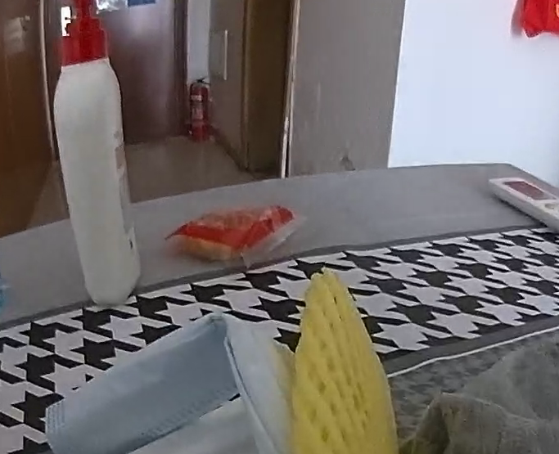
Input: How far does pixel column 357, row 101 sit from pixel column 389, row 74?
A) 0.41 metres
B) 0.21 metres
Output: B
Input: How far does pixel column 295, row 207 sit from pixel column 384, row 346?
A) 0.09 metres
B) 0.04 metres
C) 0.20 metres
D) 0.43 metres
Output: C
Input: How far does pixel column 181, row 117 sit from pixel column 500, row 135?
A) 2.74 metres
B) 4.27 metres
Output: A
